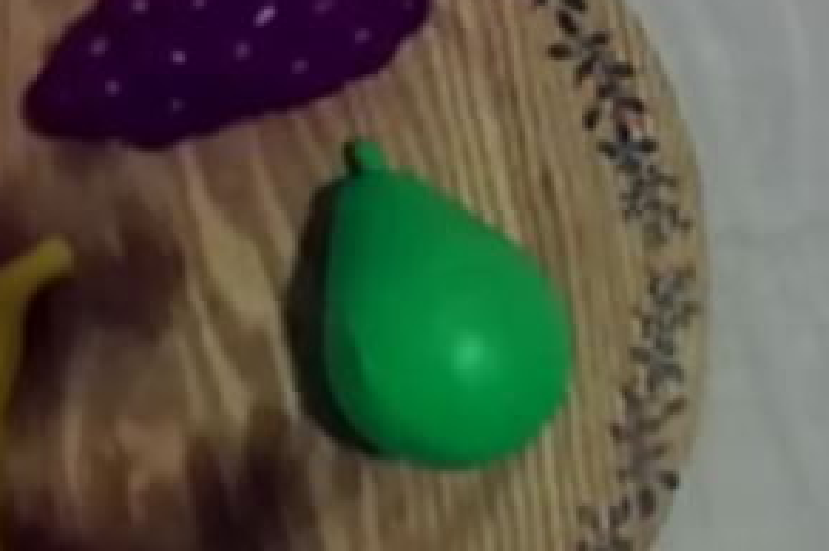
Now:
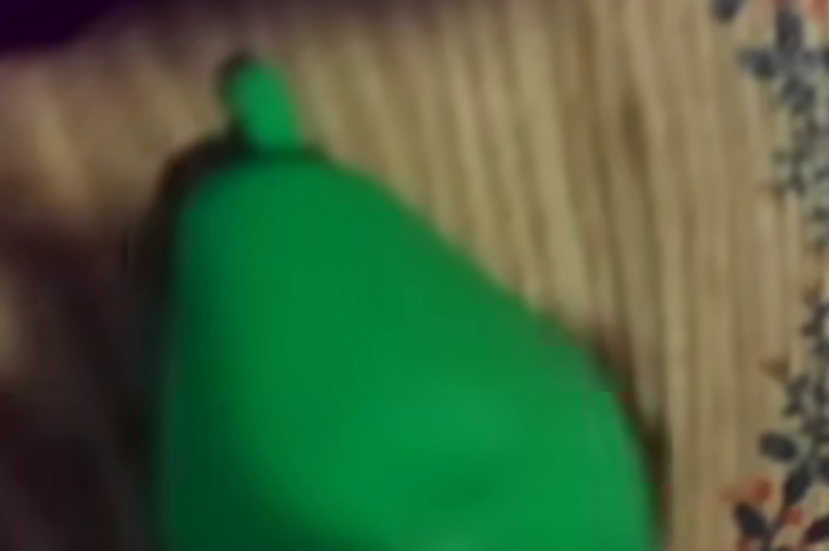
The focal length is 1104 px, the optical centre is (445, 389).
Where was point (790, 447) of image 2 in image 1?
[647, 355]
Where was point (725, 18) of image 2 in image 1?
[590, 127]
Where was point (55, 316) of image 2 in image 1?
[255, 263]
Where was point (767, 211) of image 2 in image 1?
[621, 226]
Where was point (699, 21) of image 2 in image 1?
[577, 130]
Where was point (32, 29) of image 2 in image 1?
[252, 118]
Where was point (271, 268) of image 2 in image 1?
[385, 206]
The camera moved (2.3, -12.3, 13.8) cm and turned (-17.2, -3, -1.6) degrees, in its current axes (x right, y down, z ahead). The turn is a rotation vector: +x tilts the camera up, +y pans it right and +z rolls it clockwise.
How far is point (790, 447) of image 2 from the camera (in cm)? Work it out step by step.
Match in image 1: (647, 355)
Lens distortion: too large to triangulate
Estimated depth ~ 19.3 cm
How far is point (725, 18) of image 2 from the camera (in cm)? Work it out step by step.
Match in image 1: (590, 127)
Lens distortion: too large to triangulate
Estimated depth ~ 17.1 cm
